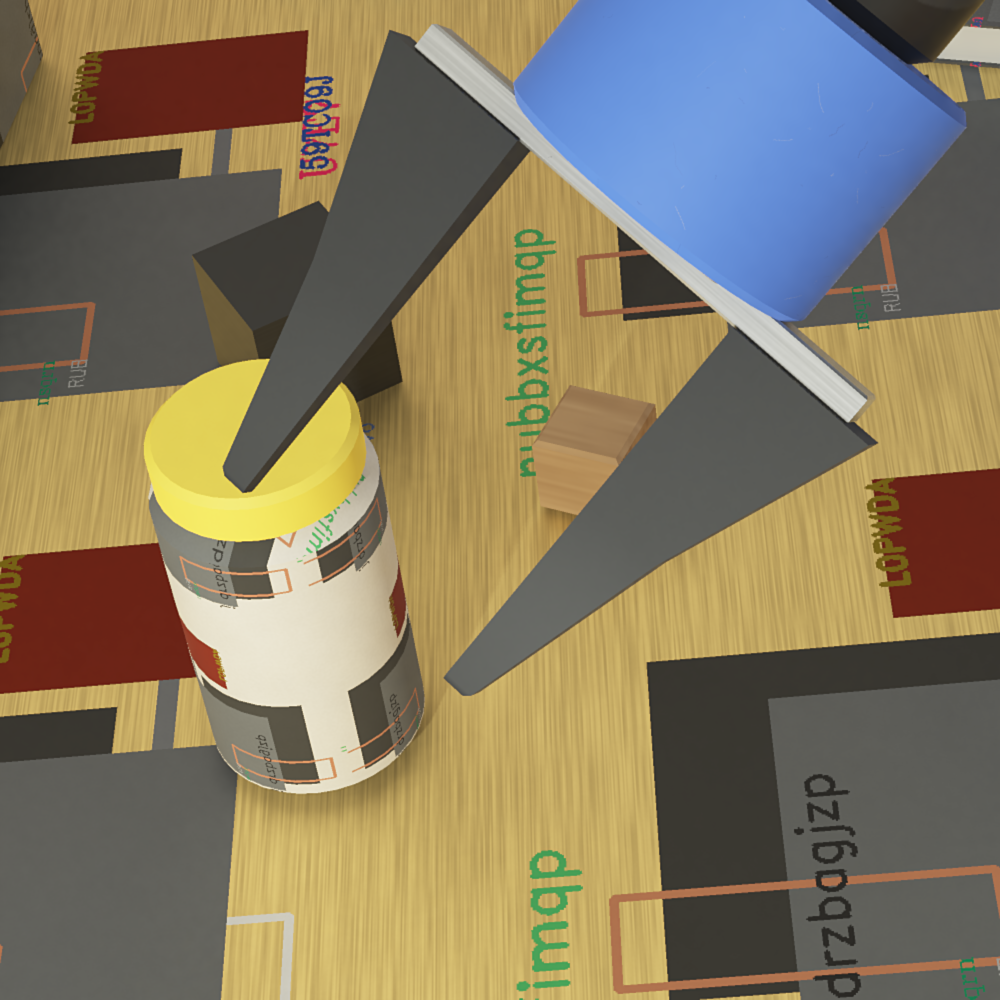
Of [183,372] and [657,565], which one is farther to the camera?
[183,372]

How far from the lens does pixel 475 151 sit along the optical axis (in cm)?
48.0

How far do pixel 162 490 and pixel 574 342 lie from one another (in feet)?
0.740

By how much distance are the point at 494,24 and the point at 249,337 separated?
0.740 ft

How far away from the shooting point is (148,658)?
2.624 feet

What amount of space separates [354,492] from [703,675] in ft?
0.427

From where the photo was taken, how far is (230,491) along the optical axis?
2.225 ft

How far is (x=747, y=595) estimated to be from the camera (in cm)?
79.1

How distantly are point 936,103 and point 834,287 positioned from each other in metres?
0.437

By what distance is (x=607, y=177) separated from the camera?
446 millimetres

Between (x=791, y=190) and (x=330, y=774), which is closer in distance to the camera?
(x=791, y=190)

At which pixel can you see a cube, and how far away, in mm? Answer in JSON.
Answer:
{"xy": [586, 445], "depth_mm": 803}

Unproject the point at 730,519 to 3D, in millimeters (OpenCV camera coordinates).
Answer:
(40, 3, 472)

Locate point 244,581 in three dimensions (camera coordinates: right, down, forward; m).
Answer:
(-0.064, 0.020, 0.691)

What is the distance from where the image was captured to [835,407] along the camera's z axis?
0.465 meters

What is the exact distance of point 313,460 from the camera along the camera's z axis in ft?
2.240

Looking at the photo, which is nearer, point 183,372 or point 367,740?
point 367,740

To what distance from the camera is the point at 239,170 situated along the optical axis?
0.963 meters
